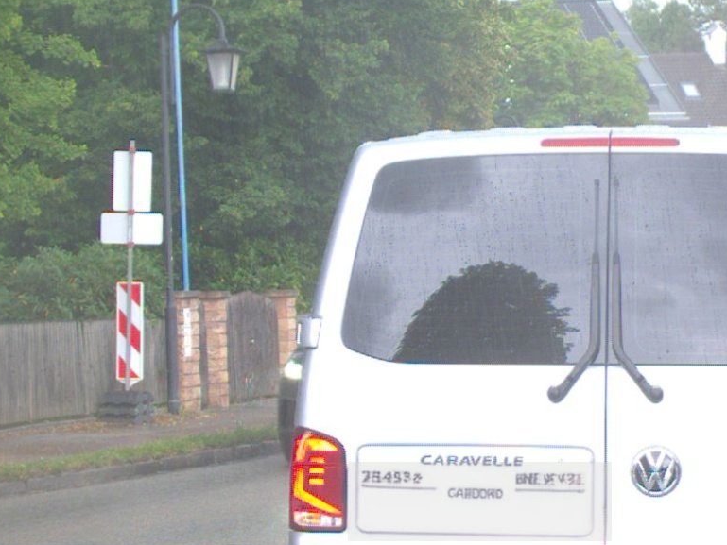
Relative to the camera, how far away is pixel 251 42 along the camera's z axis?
41708 millimetres

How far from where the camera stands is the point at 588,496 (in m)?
8.59

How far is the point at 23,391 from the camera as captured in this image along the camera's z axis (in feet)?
102

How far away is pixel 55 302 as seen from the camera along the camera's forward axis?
120ft

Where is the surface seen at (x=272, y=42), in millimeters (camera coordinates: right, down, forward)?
(-1174, -2952, 41864)

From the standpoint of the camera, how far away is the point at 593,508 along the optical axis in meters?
8.60

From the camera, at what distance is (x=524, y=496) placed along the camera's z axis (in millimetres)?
8603

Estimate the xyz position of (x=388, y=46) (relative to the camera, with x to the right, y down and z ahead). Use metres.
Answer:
(0.33, -2.96, 42.81)

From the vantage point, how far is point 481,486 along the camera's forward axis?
28.3ft

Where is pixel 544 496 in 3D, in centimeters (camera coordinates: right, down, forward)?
(48, 59, 860)

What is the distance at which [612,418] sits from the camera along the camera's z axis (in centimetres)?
854

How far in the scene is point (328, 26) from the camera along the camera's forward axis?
4290cm
